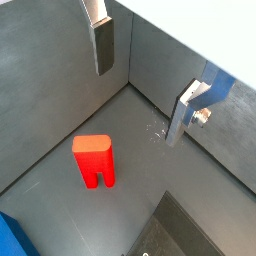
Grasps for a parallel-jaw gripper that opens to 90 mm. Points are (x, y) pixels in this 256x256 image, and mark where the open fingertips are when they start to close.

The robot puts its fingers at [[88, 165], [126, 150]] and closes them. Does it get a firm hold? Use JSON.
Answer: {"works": false, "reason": "finger_hits_object"}

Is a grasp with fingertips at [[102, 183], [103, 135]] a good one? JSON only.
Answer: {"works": true}

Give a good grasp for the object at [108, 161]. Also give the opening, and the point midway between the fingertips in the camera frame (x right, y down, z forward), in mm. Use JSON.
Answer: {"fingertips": [[69, 164], [120, 152]], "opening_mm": 77, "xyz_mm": [-45, 34, 237]}

